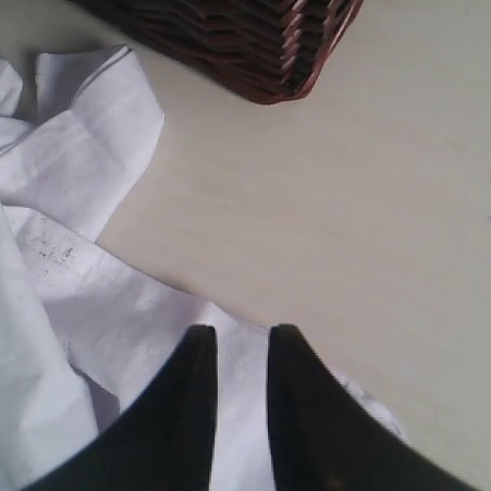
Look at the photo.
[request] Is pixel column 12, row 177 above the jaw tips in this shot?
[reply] yes
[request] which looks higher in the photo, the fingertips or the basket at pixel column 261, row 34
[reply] the basket at pixel column 261, row 34
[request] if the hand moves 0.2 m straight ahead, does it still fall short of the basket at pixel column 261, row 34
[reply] no
